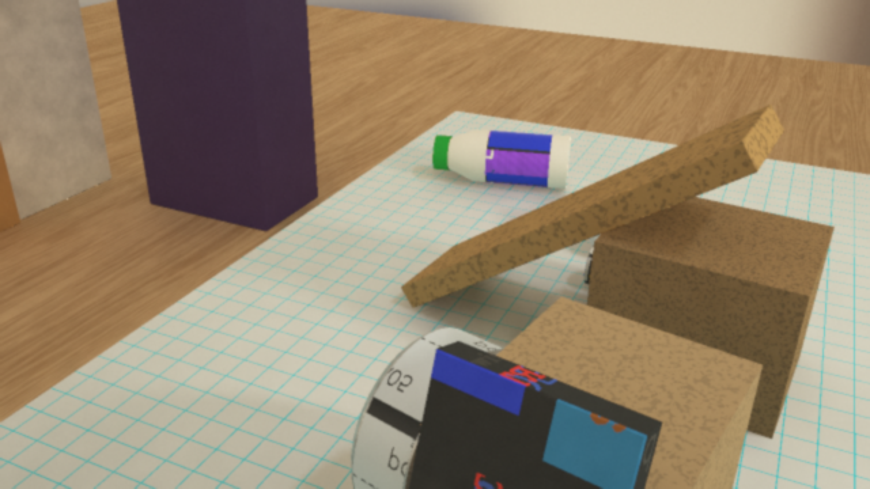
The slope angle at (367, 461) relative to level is 77 degrees.
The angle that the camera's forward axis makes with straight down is 63 degrees.
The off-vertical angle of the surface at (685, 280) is 0 degrees.
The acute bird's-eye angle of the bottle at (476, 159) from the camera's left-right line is 11 degrees.
